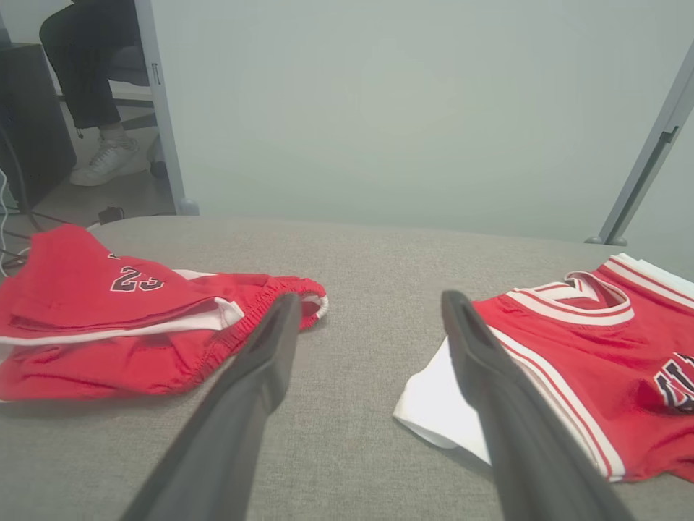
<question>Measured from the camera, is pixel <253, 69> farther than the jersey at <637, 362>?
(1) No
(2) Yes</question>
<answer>2</answer>
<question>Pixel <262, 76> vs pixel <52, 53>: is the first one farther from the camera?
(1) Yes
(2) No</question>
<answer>2</answer>
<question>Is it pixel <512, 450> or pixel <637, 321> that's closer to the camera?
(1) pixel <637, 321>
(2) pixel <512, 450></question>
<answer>2</answer>
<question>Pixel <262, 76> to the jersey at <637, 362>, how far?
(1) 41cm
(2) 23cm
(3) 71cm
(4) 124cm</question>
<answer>3</answer>
